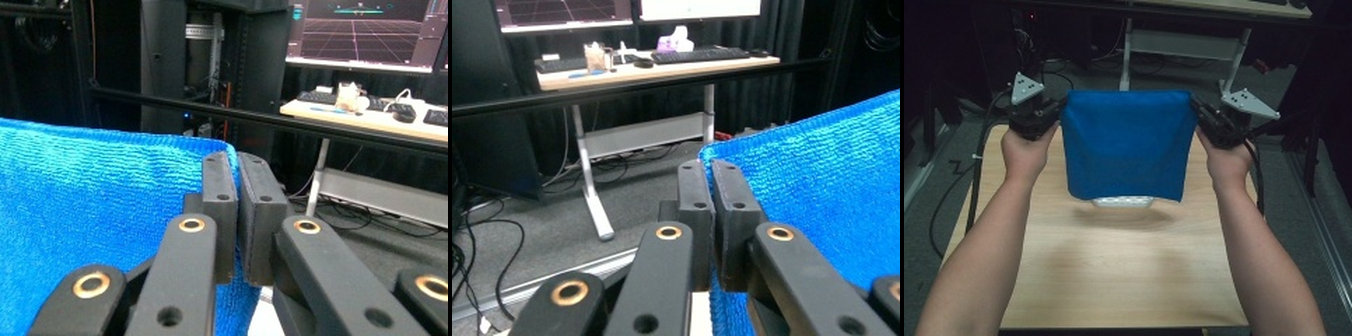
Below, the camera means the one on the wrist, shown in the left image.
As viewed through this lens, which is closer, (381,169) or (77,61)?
(77,61)

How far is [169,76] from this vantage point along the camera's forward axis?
1.443 meters

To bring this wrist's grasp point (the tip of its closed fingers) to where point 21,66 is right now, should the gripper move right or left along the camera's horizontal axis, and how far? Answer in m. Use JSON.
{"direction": "left", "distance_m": 0.804}

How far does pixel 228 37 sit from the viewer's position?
1.832m

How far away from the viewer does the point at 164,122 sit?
4.870 ft

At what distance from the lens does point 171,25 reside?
4.422ft

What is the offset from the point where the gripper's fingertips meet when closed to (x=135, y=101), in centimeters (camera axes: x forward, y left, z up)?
(110.5, 36.5, 27.7)

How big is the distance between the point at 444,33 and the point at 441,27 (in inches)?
0.92

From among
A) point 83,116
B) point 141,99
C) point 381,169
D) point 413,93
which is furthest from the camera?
point 381,169

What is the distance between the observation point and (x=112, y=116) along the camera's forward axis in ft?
4.757

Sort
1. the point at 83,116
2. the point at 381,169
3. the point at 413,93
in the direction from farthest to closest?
the point at 381,169 > the point at 413,93 > the point at 83,116

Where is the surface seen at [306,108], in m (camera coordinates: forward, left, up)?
(1.137, -0.299, 0.219)

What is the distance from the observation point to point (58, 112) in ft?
4.394

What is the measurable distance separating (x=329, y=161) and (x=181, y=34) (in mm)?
1111

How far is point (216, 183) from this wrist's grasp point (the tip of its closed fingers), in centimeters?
2.5

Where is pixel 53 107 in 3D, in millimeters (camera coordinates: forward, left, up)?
(1314, 762, 273)

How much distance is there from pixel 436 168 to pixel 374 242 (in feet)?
1.654

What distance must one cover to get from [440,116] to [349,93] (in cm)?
30.1

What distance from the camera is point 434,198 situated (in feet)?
4.507

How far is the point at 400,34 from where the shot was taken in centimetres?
122.9

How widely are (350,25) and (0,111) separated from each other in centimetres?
144.5

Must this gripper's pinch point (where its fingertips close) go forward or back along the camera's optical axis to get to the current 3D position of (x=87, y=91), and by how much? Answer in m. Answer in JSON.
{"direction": "forward", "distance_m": 1.204}

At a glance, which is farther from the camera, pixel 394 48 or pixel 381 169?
pixel 381 169

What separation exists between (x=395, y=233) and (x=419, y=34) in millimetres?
1042

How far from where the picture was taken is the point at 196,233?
0.068 m

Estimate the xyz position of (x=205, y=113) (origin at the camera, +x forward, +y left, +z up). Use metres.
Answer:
(1.094, 0.070, 0.194)

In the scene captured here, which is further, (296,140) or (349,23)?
(296,140)
